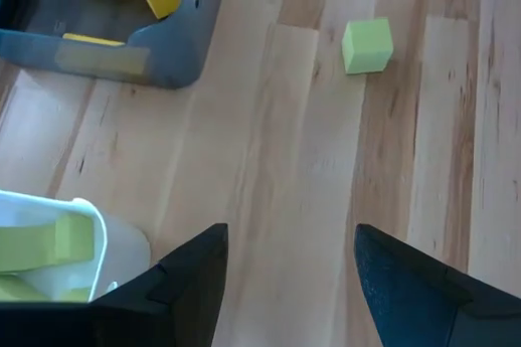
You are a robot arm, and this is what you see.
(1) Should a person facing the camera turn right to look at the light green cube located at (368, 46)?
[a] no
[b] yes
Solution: [a]
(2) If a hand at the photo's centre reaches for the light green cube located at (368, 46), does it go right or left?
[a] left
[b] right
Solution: [b]
